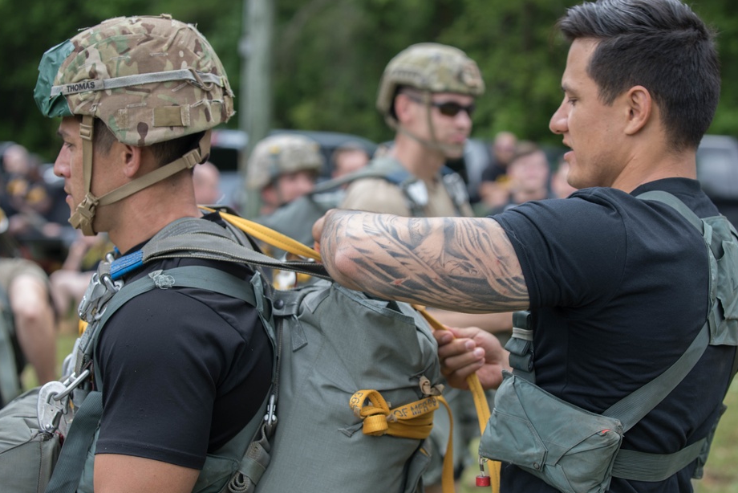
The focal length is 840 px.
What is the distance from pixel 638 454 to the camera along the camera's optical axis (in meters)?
2.07

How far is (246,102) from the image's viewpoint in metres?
11.6

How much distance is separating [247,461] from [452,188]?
123 inches

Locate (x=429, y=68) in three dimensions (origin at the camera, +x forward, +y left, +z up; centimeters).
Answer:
(495, -36, 104)

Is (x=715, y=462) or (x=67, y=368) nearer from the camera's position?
(x=67, y=368)

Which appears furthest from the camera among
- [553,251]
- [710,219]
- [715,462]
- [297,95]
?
[297,95]

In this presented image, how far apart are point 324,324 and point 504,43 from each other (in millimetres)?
15231

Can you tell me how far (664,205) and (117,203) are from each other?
1476 mm

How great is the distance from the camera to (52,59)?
92.0 inches

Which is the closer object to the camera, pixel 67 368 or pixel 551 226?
pixel 551 226

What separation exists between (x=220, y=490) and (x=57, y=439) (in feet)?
1.59

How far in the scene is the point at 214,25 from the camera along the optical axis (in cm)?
2237

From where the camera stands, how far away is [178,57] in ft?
7.56

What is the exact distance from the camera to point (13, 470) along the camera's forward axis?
2.21 m

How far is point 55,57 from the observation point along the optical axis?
2.33 meters

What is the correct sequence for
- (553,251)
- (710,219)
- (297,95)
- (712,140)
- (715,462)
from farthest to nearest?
(297,95), (712,140), (715,462), (710,219), (553,251)

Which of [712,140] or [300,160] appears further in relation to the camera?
[712,140]

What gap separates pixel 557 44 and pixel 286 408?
144cm

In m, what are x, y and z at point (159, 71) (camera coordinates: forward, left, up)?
(2.27, 0.56, 0.47)

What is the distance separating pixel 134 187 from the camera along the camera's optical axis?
7.73 feet

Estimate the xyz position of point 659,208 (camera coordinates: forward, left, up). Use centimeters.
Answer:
(205, -71, 9)

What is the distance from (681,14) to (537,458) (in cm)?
121

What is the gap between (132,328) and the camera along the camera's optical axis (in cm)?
203
